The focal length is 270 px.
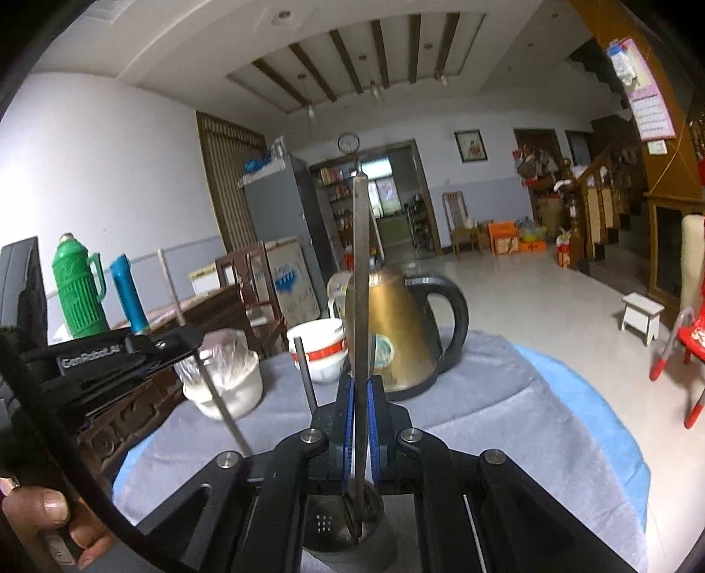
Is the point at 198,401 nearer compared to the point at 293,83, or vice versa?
the point at 198,401

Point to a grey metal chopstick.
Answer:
(360, 273)

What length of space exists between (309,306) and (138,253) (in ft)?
5.356

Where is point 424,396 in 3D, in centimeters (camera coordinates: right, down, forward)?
(11.3, 14.3, 42.6)

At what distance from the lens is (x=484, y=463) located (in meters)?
0.064

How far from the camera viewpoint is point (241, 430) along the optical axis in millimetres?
443

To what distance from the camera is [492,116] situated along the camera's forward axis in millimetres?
3343

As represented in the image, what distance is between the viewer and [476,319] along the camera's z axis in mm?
1950

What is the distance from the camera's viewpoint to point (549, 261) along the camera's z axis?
272.5 cm

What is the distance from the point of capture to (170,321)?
60.5 cm

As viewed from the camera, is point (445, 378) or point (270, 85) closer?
point (445, 378)

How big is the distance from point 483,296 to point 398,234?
111.31 inches

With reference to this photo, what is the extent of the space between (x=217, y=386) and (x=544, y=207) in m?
4.927

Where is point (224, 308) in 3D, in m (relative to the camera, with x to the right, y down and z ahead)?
(-0.452, -0.008, 0.849)

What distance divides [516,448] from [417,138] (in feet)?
15.386

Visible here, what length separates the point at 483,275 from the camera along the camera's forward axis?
285.9 cm

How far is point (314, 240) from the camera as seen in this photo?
2929mm

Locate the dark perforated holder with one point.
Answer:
(326, 525)

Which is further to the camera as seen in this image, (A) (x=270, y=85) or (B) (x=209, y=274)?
(A) (x=270, y=85)

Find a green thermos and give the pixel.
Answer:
(79, 287)
